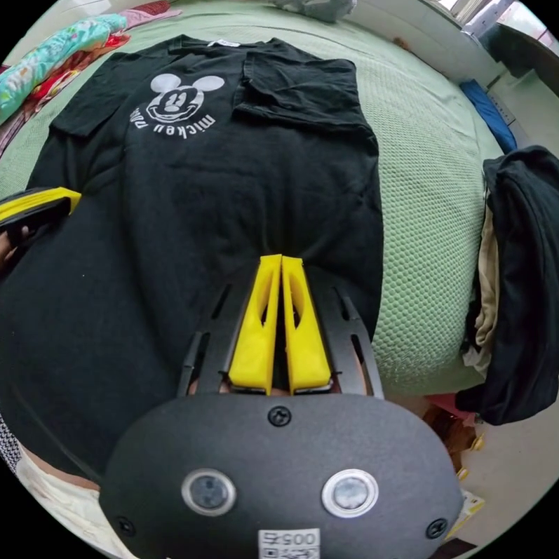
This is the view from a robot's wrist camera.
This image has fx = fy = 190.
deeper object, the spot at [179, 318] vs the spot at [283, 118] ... spot at [283, 118]
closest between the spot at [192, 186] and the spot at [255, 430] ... spot at [255, 430]
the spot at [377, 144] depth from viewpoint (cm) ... 18.9
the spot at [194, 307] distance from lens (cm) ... 15.0
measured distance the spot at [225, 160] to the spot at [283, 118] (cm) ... 9.5
